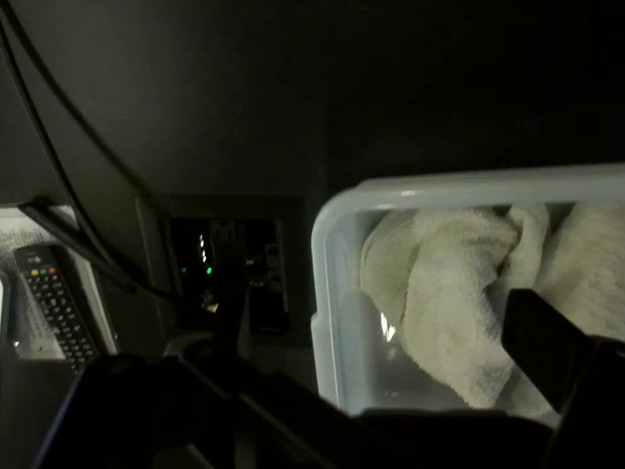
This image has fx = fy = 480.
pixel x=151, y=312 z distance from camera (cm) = 48.7
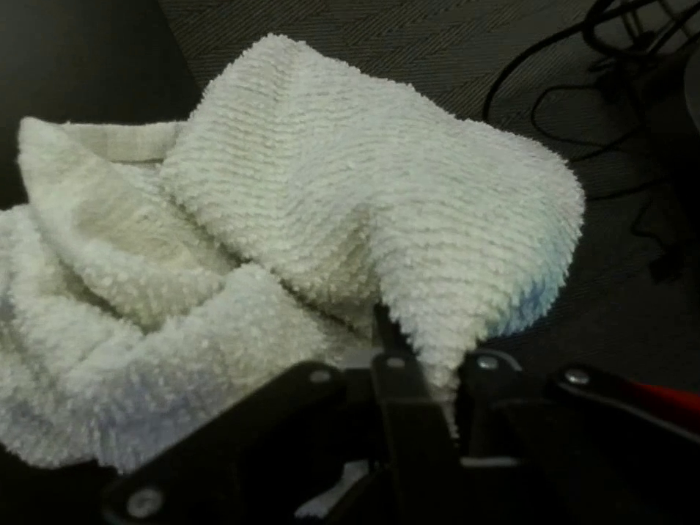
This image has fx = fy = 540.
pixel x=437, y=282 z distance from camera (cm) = 13.7
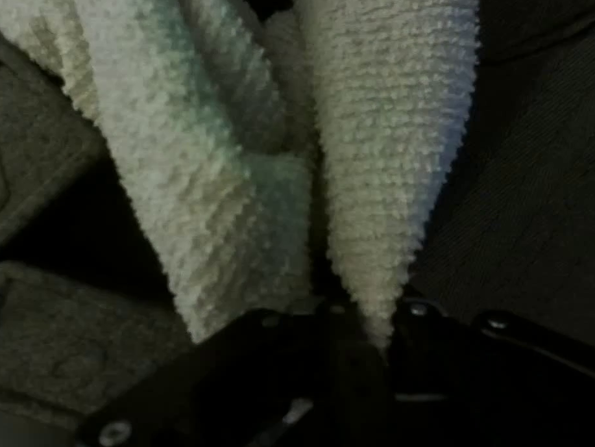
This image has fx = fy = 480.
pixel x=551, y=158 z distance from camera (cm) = 20.2
